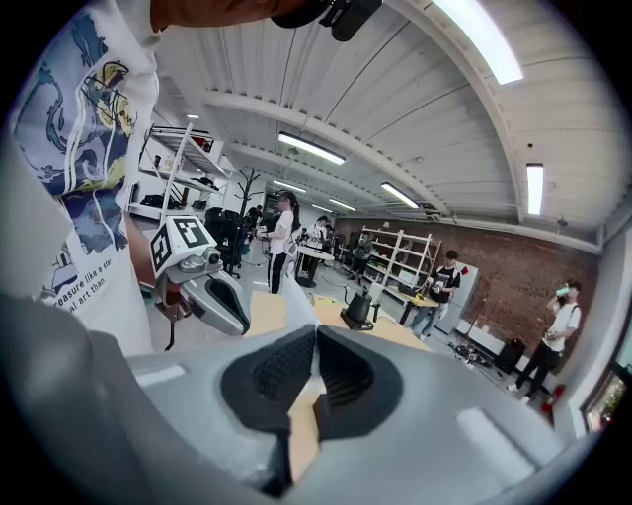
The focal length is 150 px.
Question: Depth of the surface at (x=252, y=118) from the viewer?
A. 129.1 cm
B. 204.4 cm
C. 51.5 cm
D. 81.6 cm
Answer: B.

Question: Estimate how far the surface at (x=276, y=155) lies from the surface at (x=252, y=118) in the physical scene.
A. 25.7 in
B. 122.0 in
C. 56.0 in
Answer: C.

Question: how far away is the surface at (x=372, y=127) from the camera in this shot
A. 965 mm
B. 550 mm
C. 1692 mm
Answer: C.

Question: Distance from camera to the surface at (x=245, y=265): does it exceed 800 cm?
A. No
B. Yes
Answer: A.

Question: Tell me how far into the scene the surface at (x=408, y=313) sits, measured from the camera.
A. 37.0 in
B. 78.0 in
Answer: B.

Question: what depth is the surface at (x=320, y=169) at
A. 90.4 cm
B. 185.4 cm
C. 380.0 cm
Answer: C.

